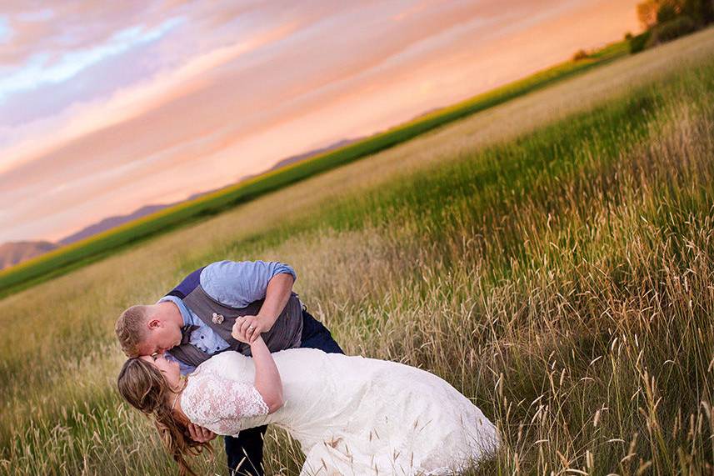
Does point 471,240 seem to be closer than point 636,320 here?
No

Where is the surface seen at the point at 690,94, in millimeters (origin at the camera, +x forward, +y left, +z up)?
(11250, -6041, 2598)

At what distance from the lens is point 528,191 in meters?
8.28

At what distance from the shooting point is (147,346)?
9.41ft

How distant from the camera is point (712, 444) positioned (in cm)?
233

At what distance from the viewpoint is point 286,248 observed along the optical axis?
435 inches

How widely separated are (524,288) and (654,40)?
48.9 metres

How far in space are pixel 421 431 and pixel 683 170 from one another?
468 centimetres

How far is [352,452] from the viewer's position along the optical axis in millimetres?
2814

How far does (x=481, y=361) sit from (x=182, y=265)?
12084mm

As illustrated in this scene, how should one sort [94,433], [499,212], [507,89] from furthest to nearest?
1. [507,89]
2. [499,212]
3. [94,433]

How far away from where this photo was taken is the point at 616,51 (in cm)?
5656

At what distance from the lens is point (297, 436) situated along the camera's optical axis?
304 centimetres

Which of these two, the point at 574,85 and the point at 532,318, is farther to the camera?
the point at 574,85

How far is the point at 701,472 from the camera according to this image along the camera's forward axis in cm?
230

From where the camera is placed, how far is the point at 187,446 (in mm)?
2973

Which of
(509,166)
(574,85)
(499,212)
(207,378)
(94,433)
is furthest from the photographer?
(574,85)

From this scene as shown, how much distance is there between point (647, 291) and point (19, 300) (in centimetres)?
2424

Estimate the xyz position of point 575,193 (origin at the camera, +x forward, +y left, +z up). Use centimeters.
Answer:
(725, -255, 52)

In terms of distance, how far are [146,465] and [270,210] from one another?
17016 mm

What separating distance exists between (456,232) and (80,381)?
14.2 feet

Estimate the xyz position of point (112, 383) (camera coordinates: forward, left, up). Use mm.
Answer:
(6102, 2408, -1433)

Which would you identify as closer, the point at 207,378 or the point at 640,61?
the point at 207,378
